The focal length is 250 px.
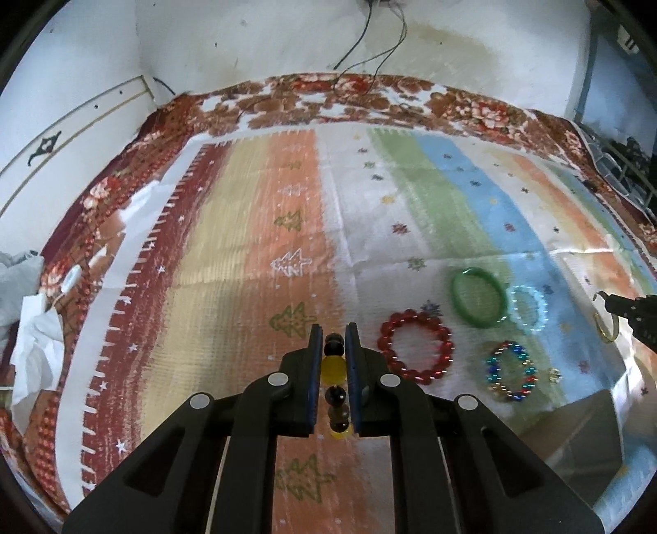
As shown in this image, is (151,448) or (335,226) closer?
(151,448)

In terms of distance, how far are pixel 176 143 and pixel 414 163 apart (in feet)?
1.89

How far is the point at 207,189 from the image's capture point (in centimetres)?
36.7

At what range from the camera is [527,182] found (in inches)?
17.27

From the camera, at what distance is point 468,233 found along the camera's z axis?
306mm

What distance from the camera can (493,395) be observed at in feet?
0.57

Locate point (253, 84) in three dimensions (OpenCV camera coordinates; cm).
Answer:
(-29.8, -70.5, 72.8)

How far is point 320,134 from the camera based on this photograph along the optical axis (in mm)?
499

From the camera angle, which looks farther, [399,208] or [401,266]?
[399,208]

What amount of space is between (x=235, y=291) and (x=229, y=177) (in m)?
0.25

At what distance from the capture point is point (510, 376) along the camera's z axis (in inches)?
7.27

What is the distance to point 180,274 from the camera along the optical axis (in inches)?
10.05

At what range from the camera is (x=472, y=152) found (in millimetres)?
505

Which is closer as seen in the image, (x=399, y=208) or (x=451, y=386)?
(x=451, y=386)

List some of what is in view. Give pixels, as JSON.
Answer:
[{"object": "black-and-yellow bead bracelet", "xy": [334, 366]}]

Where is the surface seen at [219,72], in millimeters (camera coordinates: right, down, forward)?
(-458, -802, 703)

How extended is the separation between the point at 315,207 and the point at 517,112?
1025 mm

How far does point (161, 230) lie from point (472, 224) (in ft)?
1.48
